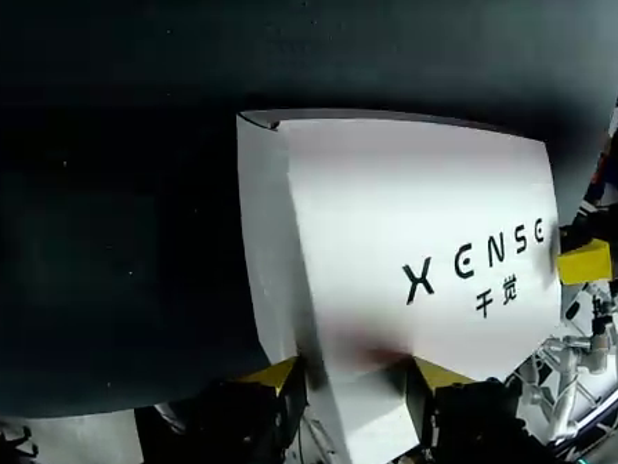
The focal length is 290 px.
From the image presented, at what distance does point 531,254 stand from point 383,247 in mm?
115

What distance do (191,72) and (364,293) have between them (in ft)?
0.341

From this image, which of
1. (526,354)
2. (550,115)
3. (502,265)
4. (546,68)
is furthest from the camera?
(550,115)

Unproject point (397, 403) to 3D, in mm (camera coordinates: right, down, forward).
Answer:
(33, 68, 97)

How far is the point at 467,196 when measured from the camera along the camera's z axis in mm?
106

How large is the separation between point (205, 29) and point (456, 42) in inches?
5.37

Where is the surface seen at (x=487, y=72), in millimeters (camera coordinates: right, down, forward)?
(115, -113, 150)

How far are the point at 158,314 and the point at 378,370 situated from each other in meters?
0.119

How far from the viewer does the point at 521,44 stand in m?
0.146

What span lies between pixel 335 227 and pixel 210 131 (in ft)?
0.228

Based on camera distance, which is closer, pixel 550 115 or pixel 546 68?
pixel 546 68

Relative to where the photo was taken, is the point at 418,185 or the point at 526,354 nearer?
the point at 418,185

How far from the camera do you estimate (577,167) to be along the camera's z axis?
0.309 meters

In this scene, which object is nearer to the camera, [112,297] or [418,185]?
[418,185]

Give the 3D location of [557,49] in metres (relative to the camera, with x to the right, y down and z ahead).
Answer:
(0.225, -0.189, 0.161)

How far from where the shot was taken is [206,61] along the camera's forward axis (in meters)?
0.096

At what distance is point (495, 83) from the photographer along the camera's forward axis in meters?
0.158

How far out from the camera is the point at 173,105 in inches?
3.92

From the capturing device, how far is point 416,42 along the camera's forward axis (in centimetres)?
12.3

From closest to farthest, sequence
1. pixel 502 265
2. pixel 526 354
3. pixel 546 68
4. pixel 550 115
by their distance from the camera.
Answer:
pixel 502 265 → pixel 526 354 → pixel 546 68 → pixel 550 115

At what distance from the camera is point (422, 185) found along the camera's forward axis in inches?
3.78

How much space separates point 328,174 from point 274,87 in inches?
2.26

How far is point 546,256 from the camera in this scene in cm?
14.7
